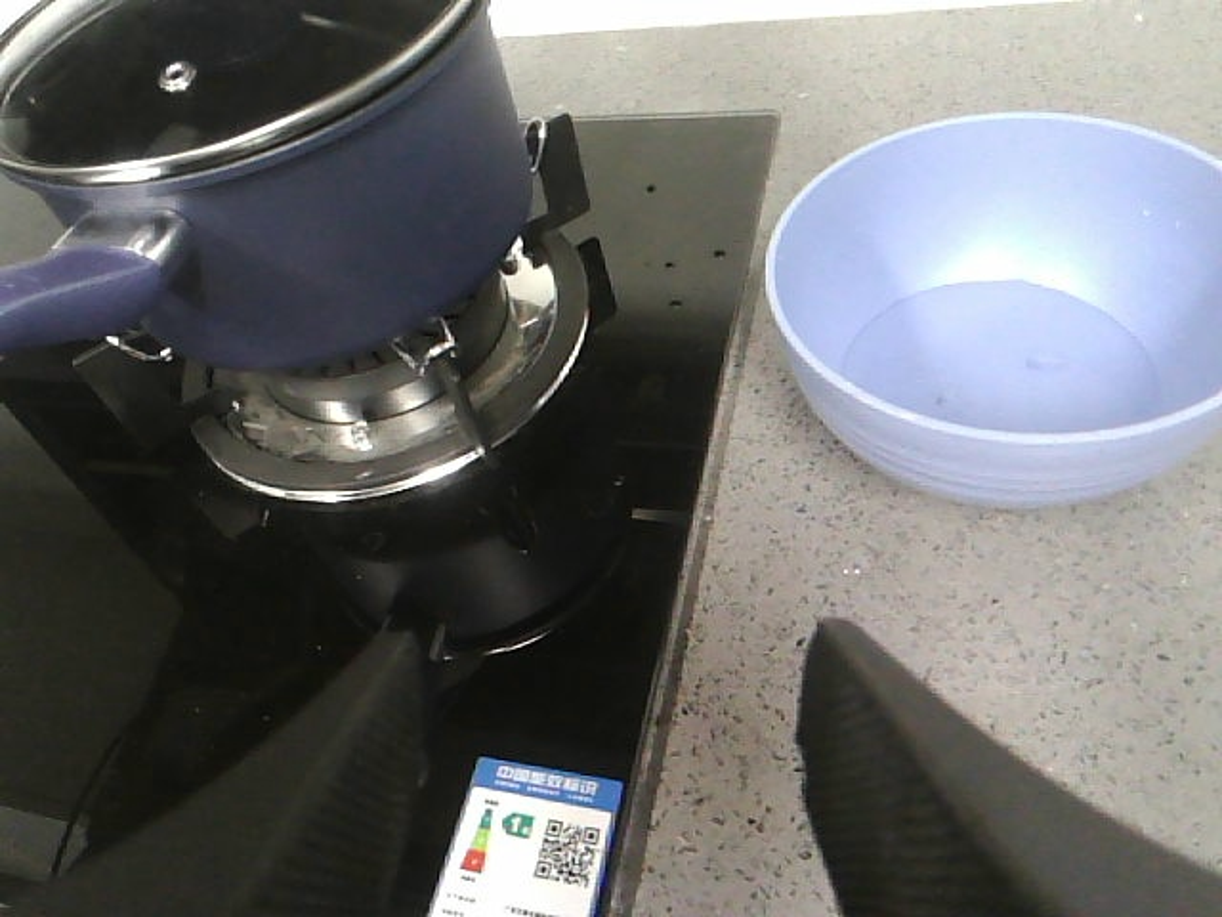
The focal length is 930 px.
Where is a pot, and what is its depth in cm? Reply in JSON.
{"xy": [281, 180], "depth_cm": 26.5}
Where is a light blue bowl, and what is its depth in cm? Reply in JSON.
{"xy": [995, 285], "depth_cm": 35.2}
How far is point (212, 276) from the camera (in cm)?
28.6
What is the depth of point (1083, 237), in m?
0.334
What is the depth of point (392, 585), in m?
0.332
